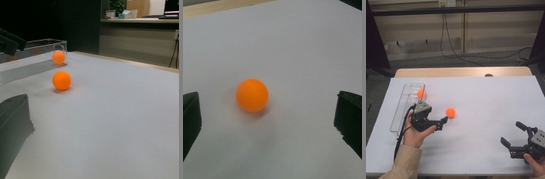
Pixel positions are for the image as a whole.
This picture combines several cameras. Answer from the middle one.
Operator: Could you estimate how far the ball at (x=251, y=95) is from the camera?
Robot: 18.0 centimetres
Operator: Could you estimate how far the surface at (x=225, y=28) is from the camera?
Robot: 31.1 centimetres
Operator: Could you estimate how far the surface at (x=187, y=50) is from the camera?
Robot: 25.0 centimetres
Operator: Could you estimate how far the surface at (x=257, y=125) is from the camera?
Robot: 19.3 centimetres
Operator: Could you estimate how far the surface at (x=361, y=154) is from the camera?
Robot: 7.4 centimetres
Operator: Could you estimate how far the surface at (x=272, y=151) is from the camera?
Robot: 17.7 centimetres
